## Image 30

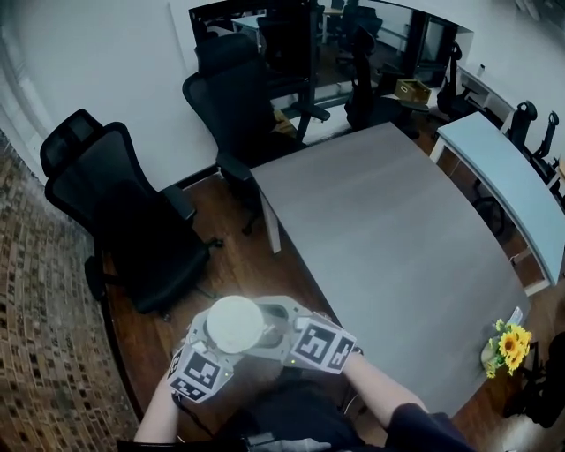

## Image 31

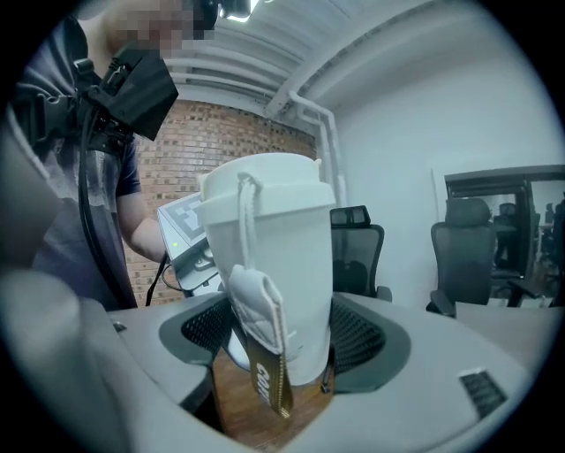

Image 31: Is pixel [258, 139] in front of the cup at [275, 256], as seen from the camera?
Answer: No.
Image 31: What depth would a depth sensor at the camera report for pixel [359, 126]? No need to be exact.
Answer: 1167 mm or so.
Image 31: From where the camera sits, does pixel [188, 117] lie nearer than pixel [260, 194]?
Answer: No.
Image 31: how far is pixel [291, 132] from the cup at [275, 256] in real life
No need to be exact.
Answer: They're about 1910 mm apart.
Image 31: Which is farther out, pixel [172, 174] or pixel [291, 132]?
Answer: That's pixel [291, 132].
